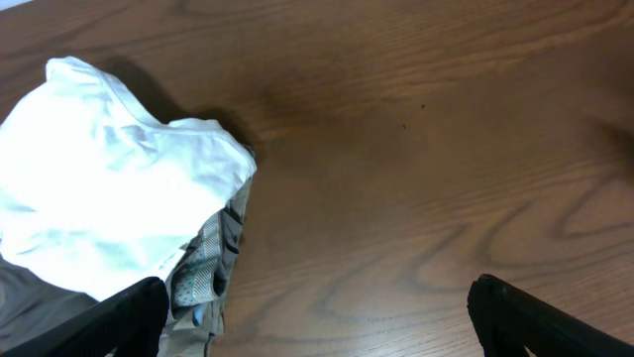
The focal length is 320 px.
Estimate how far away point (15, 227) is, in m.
0.305
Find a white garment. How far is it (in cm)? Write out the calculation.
Pixel: (117, 179)
Edges: (65, 287), (145, 109)
Apparent size = sqrt((145 - 65)^2 + (287 - 109)^2) = 195 px
Physical size: about 19.2 cm
Depth = focal length * physical size / apparent size = 320 * 19.2 / 195 = 31.5 cm
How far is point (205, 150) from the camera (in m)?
0.331
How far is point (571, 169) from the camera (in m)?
0.402
